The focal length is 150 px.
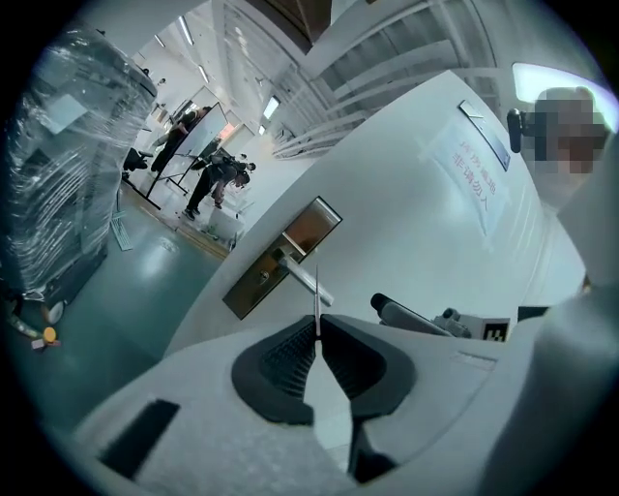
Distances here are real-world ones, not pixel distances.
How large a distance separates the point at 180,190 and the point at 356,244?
12.210 ft

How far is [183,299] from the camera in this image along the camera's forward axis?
35.82 inches

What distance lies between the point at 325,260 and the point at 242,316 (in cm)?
23.7

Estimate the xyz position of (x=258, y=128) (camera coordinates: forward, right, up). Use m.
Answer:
(3.494, -1.565, 3.493)

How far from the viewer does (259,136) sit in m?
3.577

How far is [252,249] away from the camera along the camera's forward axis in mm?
295

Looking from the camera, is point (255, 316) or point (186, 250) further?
point (186, 250)

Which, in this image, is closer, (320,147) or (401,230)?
(401,230)

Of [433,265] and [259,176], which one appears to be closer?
[433,265]

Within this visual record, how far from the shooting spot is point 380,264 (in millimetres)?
281

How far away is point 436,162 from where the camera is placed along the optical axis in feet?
0.847

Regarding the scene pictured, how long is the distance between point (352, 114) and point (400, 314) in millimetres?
2122

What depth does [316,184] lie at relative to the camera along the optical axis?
0.286m

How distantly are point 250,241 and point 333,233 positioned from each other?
17.2 cm

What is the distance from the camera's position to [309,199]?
0.286 m

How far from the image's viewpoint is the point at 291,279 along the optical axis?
0.296 m

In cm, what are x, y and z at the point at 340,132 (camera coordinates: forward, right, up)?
(205.5, 49.0, 190.8)
